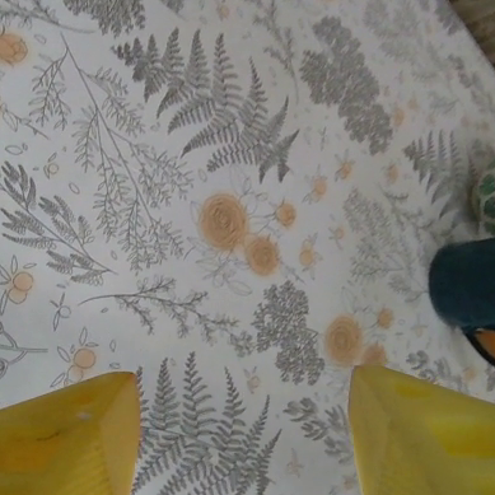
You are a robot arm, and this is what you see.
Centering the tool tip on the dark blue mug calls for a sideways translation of 21.5 centimetres to the right.
